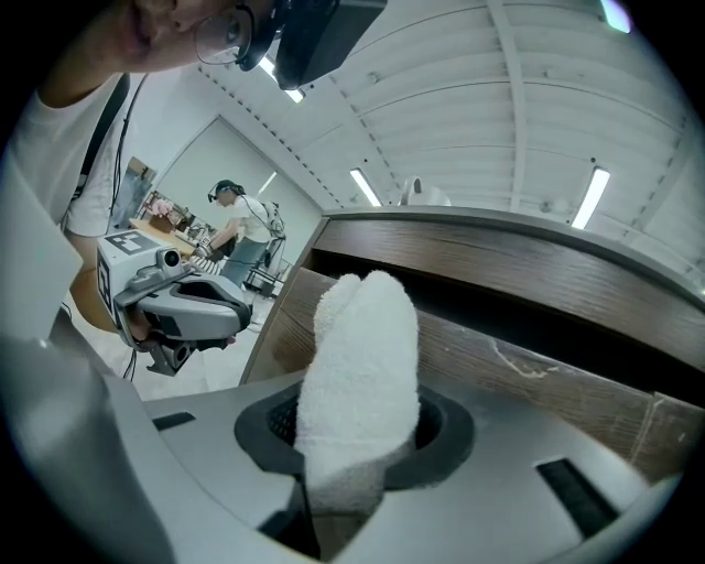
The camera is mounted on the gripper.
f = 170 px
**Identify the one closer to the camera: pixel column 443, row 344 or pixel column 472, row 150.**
That's pixel column 443, row 344.

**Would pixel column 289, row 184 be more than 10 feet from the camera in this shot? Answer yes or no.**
yes

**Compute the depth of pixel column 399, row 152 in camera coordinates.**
Its depth is about 7.6 feet.

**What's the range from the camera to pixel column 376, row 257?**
Its depth is about 0.5 feet.

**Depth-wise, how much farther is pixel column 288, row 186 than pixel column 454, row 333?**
That's about 12.7 feet.

